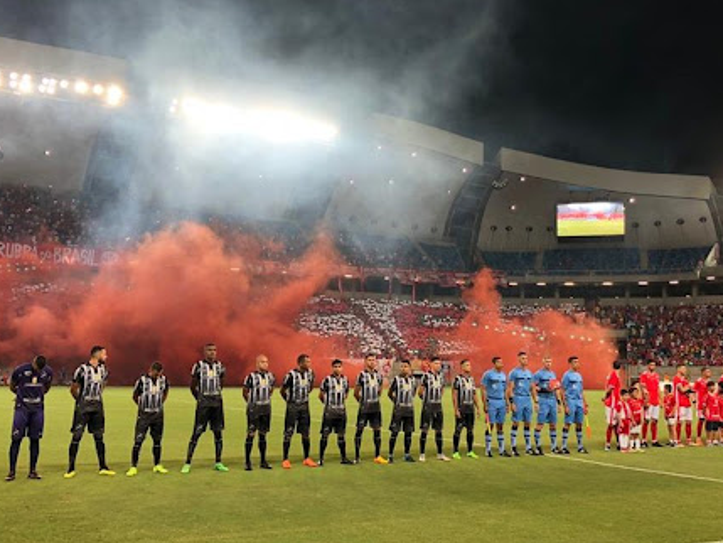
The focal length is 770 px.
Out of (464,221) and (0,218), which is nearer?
(0,218)

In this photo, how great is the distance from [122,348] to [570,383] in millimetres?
33550

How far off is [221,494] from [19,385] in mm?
3999

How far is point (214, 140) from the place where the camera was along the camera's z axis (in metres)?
54.5

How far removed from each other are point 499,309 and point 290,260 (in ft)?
64.4

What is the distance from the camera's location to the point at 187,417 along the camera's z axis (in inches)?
1024

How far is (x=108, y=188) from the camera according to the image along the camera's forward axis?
182 feet

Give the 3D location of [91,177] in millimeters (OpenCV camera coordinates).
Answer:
(-18904, -6617, 55065)

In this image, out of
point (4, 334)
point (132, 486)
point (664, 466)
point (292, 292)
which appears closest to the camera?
point (132, 486)

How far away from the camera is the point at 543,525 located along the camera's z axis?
9.13m

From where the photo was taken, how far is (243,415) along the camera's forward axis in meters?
26.4

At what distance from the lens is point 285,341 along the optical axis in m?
49.5

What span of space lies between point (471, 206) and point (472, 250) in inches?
181

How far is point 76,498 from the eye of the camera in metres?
11.1

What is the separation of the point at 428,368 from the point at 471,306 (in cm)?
5172

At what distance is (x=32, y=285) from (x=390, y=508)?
4122 cm

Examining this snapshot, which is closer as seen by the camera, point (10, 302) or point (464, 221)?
point (10, 302)

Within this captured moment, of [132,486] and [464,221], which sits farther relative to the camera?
[464,221]

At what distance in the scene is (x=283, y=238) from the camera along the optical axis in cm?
6146

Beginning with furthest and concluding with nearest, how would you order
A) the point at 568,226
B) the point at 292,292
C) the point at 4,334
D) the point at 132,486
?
the point at 568,226, the point at 292,292, the point at 4,334, the point at 132,486

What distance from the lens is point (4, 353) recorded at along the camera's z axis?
150 ft

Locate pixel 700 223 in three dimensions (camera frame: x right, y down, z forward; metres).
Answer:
(29.84, -4.22, 65.88)

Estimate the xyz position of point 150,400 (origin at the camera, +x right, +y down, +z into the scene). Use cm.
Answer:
(-360, 221, 1355)
